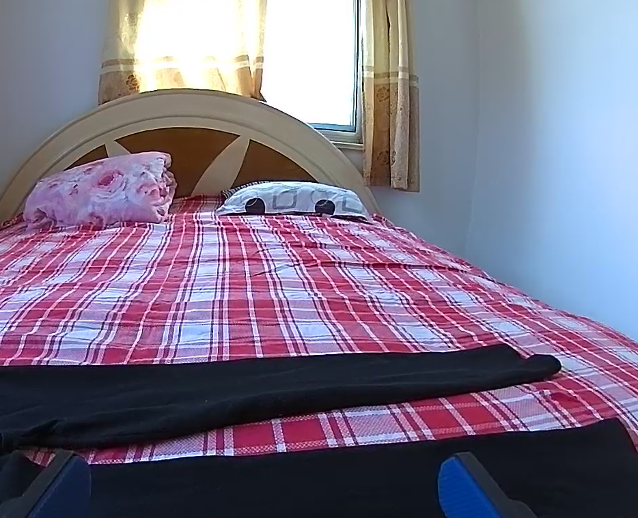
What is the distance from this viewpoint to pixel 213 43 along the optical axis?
5.810 ft

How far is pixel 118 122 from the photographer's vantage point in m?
1.70

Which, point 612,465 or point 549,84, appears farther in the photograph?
point 549,84

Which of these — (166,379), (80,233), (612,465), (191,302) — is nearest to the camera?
(612,465)

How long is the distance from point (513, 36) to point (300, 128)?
127.3cm

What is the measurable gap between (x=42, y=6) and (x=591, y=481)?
2483 millimetres

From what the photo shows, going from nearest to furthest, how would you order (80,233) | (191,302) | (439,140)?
1. (191,302)
2. (80,233)
3. (439,140)

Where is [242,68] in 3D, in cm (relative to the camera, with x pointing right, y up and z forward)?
(-32.9, 91.3, 182.3)

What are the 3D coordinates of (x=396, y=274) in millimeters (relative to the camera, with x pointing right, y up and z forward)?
(175, -32, 939)

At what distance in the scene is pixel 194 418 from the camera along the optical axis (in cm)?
32.2

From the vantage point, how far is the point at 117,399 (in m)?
0.37

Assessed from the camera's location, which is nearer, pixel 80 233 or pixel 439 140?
pixel 80 233

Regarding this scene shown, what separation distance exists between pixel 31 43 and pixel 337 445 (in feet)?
7.35

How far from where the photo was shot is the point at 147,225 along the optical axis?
1277 millimetres

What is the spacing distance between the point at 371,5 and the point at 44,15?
1612 mm

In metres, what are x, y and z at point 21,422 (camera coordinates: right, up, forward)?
(-0.288, -0.150, 0.310)

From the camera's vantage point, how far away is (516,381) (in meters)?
0.43

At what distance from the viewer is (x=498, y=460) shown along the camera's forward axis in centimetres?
28.2

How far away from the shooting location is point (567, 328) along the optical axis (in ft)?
2.13

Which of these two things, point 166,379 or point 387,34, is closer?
point 166,379

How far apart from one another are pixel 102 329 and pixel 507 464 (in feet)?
1.72

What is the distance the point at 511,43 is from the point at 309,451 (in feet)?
7.57

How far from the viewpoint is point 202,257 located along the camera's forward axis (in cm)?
93.7
